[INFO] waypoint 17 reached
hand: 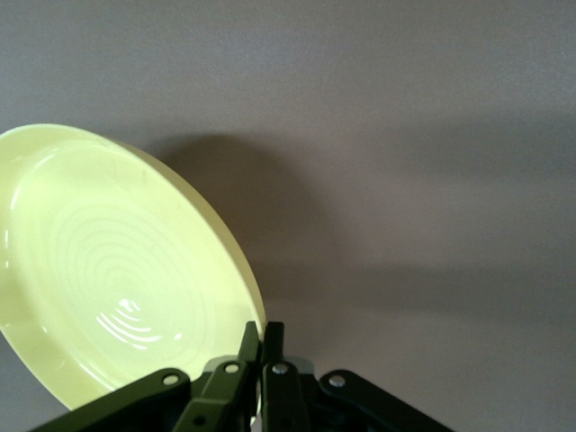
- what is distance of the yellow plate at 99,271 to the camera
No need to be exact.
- 19 centimetres.
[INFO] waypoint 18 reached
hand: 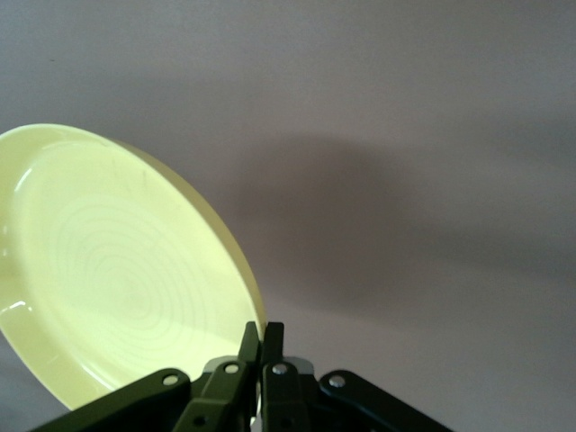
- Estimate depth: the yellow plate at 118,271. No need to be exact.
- 19 centimetres.
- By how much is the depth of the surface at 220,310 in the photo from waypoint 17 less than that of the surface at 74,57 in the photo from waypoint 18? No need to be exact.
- 19 centimetres.
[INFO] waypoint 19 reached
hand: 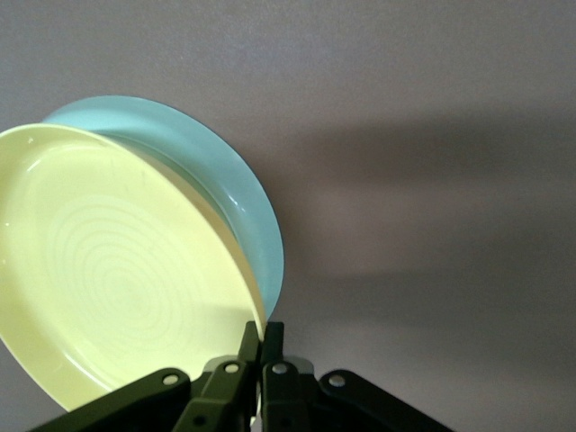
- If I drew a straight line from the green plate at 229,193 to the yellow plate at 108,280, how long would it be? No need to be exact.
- 8 centimetres.
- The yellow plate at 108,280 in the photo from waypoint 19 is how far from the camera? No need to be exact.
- 19 centimetres.
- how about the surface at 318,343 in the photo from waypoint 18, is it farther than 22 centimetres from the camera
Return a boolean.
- True
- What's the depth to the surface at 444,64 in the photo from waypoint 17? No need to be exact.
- 18 centimetres.
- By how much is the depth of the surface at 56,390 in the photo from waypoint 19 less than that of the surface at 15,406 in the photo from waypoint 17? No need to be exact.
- 14 centimetres.
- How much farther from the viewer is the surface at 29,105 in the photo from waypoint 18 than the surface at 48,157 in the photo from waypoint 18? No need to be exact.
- 23 centimetres.
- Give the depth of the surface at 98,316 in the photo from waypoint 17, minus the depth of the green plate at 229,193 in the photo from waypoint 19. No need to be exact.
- 3 centimetres.
